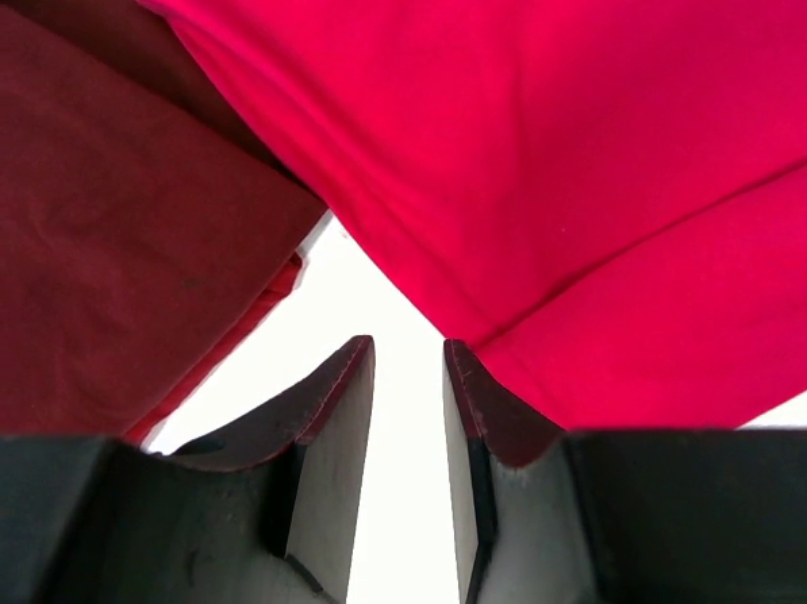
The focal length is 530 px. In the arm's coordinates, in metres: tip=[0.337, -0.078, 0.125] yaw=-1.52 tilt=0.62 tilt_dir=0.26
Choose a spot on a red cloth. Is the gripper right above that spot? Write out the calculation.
Red cloth: at (592, 154)
Where the gripper would land: (448, 266)
Error right in the image ≈ 0.061 m
Error up in the image ≈ 0.051 m
Image right, in the arm's axes = (cos(yaw), sin(yaw)) = (cos(-1.52), sin(-1.52)) = (0.051, -0.999)
Image up, in the arm's axes = (-sin(yaw), cos(yaw)) = (0.999, 0.051)
Move = error right × image right + error up × image up = 0.061 × (0.051, -0.999) + 0.051 × (0.999, 0.051) = (0.054, -0.058) m
New position = tip + move = (0.337, -0.078) + (0.054, -0.058) = (0.391, -0.136) m
Distance to move = √(0.054² + (-0.058)²) = 0.079 m
Lined up (within 0.02 m)? 0.079 ≥ 0.02, so no
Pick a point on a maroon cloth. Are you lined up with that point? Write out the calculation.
Maroon cloth: at (152, 224)
Where the gripper would land: (448, 266)
Error right in the image ≈ -0.121 m
Error up in the image ≈ 0.021 m
Image right, in the arm's axes = (cos(yaw), sin(yaw)) = (cos(-1.52), sin(-1.52)) = (0.051, -0.999)
Image up, in the arm's axes = (-sin(yaw), cos(yaw)) = (0.999, 0.051)
Move = error right × image right + error up × image up = -0.121 × (0.051, -0.999) + 0.021 × (0.999, 0.051) = (0.015, 0.122) m
New position = tip + move = (0.337, -0.078) + (0.015, 0.122) = (0.352, 0.044) m
Distance to move = √(0.015² + 0.122²) = 0.123 m
Lined up (within 0.02 m)? 0.123 ≥ 0.02, so no
